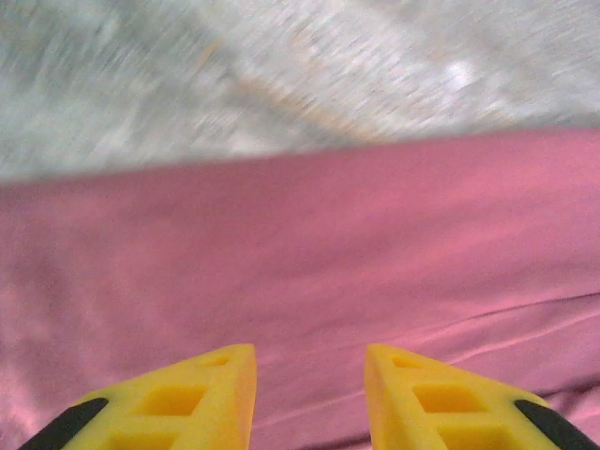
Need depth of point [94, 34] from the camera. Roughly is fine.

about 11 centimetres

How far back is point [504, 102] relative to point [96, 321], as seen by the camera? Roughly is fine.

about 3 centimetres

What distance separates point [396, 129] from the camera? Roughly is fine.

about 14 centimetres

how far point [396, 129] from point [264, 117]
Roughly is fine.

about 5 centimetres

